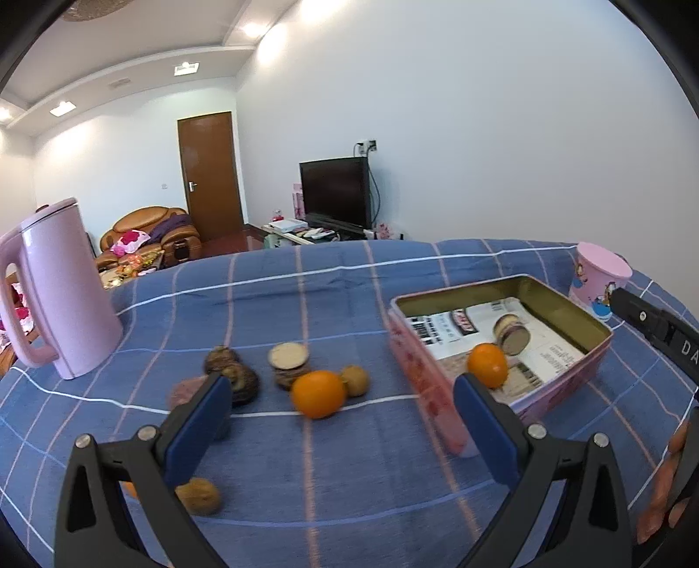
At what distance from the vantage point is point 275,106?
2257 millimetres

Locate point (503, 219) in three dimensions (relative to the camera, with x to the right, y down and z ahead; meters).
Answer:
(0.713, -0.349, 0.984)

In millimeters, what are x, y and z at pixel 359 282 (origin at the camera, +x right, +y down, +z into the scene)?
(21, -20, 318)

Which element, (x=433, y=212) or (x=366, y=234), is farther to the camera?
(x=366, y=234)

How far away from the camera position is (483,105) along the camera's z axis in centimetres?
82.6

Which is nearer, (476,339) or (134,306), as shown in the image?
(476,339)

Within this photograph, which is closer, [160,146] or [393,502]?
[393,502]

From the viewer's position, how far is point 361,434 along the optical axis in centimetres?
17.2

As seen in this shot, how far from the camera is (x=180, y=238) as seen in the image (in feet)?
8.760

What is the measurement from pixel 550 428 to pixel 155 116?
4737 millimetres

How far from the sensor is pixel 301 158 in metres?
2.172

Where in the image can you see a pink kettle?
(60, 297)

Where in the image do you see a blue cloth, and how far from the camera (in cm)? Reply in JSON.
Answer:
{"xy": [349, 458], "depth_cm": 15.5}

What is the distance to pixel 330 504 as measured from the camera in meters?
0.125

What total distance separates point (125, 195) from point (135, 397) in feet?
13.812

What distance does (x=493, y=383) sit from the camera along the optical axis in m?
0.186

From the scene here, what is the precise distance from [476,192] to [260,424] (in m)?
1.253

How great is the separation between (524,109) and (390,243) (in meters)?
1.028

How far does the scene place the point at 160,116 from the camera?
102.12 inches
